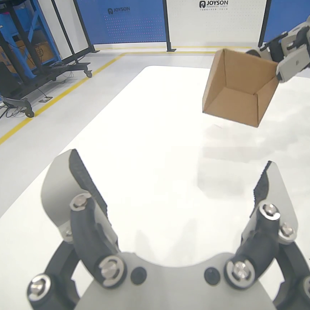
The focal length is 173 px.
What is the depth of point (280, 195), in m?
0.09
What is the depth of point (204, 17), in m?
2.46
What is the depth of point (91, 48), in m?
3.15
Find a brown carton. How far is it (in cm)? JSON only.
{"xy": [242, 88], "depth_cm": 21.9}
